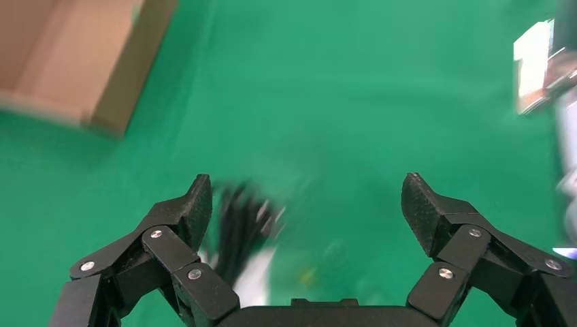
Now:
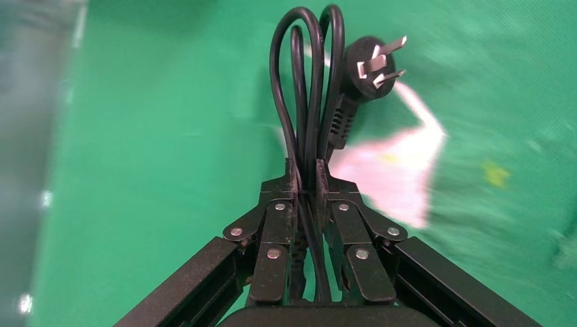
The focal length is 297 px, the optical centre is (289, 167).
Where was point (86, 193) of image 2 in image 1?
out of view
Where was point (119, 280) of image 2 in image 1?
out of view
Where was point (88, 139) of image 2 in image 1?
out of view
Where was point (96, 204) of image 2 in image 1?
out of view
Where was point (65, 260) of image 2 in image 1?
out of view
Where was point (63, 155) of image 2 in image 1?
out of view
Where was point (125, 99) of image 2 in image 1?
[22, 220]
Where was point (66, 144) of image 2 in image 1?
out of view
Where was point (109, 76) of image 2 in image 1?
[8, 198]
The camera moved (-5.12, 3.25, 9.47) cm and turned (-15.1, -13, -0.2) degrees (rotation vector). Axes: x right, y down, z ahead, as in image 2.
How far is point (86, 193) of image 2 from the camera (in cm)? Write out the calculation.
Same point in image 1: out of view, so can't triangulate
Estimated depth ~ 32.9 cm
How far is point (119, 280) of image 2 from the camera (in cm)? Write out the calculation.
Same point in image 1: out of view, so can't triangulate
Estimated depth ~ 31.3 cm
